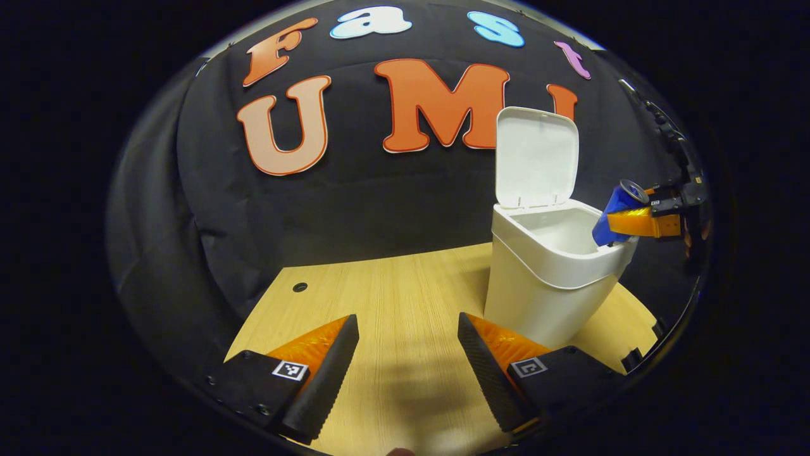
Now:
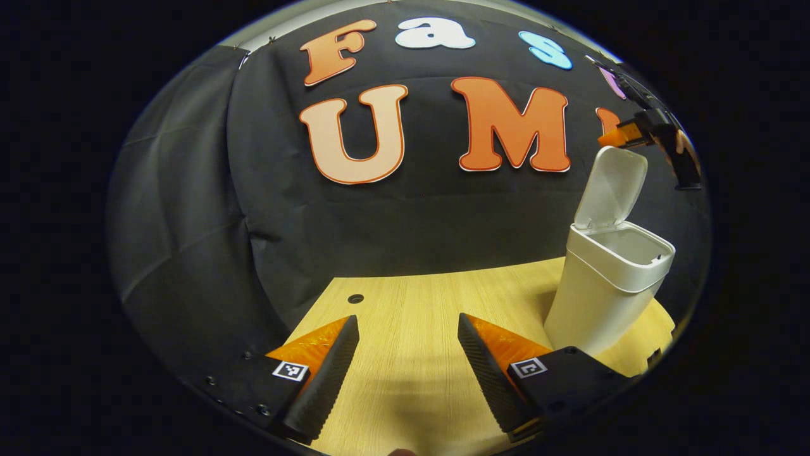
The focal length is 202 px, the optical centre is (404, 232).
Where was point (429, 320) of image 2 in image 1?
[364, 305]
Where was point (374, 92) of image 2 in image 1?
[300, 85]
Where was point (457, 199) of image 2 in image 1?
[384, 182]
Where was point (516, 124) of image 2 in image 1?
[444, 102]
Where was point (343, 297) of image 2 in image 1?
[289, 287]
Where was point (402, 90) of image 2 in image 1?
[325, 80]
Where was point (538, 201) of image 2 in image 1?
[475, 180]
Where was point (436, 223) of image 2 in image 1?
[366, 208]
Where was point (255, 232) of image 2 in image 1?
[204, 229]
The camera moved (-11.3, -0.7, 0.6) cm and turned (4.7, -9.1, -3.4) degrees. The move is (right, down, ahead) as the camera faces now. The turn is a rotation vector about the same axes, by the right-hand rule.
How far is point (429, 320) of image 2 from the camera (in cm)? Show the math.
In image 1: (364, 305)
Lens distortion: too large to triangulate
Estimated depth ≈ 52.1 cm
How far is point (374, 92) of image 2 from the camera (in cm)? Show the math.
In image 1: (300, 85)
Lens distortion: too large to triangulate
Estimated depth ≈ 43.7 cm
